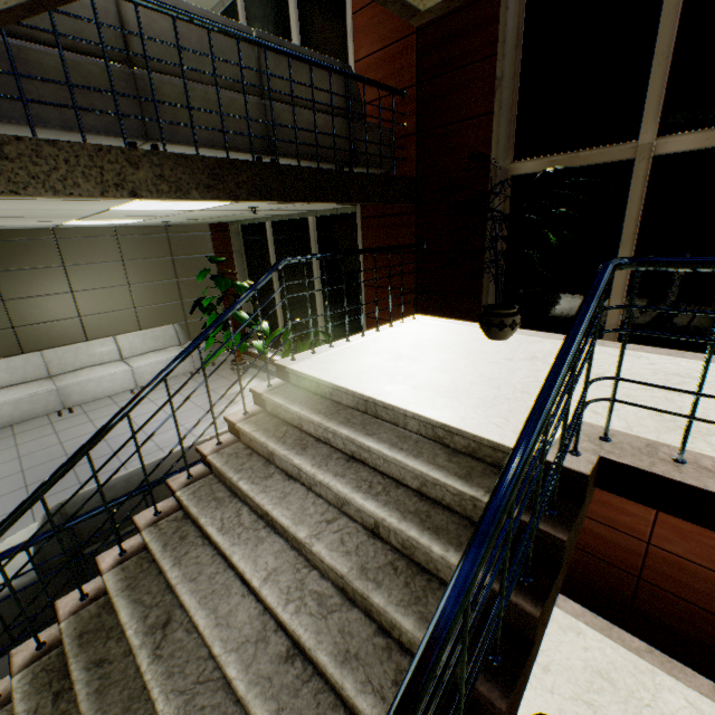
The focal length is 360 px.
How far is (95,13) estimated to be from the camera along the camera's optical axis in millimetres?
2250

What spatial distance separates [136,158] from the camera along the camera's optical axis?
2.33 metres

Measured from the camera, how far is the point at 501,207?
13.3 feet

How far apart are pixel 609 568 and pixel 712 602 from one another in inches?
33.7

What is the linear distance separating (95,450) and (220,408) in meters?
1.92

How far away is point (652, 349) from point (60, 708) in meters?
5.11

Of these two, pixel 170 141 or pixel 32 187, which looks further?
pixel 170 141

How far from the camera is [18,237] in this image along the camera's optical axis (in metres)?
6.32

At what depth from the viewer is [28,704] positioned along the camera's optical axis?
214cm

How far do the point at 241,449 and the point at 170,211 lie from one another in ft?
11.1

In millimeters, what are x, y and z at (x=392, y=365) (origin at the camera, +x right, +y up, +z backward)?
(320, -76, -3248)

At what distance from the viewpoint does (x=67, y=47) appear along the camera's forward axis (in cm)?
227

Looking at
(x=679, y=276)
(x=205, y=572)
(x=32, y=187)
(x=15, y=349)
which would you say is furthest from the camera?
(x=15, y=349)

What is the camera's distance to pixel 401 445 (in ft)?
7.72

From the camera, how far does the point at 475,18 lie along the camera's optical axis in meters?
3.62

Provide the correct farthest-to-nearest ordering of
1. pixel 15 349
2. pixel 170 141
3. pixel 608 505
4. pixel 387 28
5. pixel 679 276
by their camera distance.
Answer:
pixel 15 349
pixel 387 28
pixel 608 505
pixel 679 276
pixel 170 141

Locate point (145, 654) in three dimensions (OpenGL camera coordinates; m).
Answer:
(-1.21, -1.70, -2.05)

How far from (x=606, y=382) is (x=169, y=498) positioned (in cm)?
361

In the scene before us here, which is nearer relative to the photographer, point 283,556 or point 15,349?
point 283,556

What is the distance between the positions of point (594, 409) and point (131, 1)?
405 cm

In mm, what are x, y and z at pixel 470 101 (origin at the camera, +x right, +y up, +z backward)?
(1223, 2765, -3855)

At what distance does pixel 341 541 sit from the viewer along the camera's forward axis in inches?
81.7

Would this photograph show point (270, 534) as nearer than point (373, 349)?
Yes
